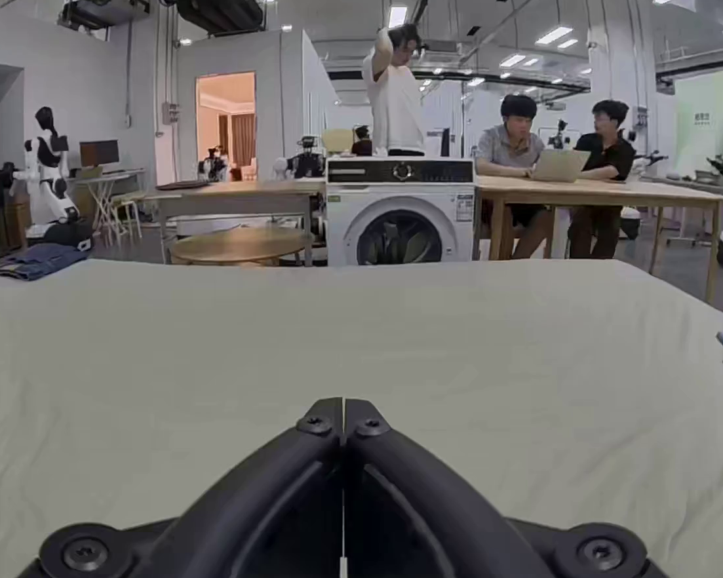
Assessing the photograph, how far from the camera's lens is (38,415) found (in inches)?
13.33

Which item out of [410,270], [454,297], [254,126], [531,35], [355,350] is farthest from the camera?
[531,35]

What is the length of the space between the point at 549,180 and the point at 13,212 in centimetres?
542.2

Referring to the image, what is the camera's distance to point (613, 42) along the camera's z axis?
4.436m

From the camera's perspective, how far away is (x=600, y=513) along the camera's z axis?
0.259 m

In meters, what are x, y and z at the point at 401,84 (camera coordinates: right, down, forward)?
(0.253, -1.209, 1.991)

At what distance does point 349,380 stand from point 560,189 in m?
1.318

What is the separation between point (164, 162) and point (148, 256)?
3238mm

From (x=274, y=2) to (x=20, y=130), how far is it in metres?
6.655

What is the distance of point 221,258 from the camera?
1.574 metres

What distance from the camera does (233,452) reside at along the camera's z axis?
35.2 centimetres

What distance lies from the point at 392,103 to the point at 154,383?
6.667 ft

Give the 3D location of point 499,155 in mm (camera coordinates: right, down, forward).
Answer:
(855, -794, 2085)

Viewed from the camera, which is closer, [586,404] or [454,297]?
[586,404]

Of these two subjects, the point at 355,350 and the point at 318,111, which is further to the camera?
the point at 318,111

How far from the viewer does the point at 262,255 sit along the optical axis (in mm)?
1614

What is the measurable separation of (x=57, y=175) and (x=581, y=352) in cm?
422.3

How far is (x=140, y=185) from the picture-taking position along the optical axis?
5268 mm

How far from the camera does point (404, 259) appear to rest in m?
1.524

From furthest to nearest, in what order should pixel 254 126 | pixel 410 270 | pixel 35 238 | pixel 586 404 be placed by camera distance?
pixel 254 126 → pixel 35 238 → pixel 410 270 → pixel 586 404

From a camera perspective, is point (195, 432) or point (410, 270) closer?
point (195, 432)

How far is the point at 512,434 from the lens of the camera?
37.9cm

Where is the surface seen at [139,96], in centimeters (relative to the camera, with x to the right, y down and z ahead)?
(-362.0, -304.2, 478.1)
